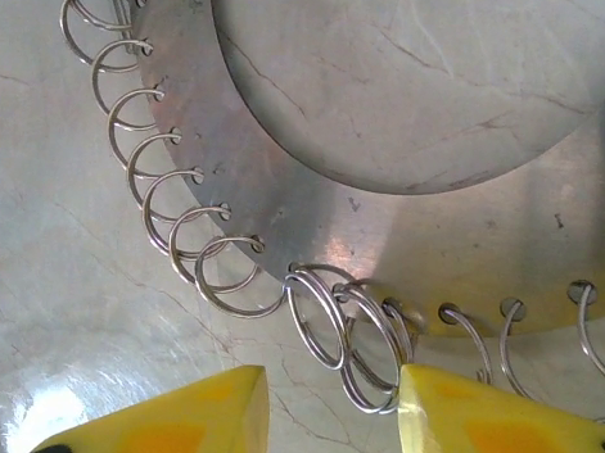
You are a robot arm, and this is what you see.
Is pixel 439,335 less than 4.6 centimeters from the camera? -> no
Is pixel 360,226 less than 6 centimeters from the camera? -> no
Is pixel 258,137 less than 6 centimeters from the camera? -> no
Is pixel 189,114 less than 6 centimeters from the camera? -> no
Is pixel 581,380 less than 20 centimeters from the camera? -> yes
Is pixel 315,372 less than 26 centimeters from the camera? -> yes
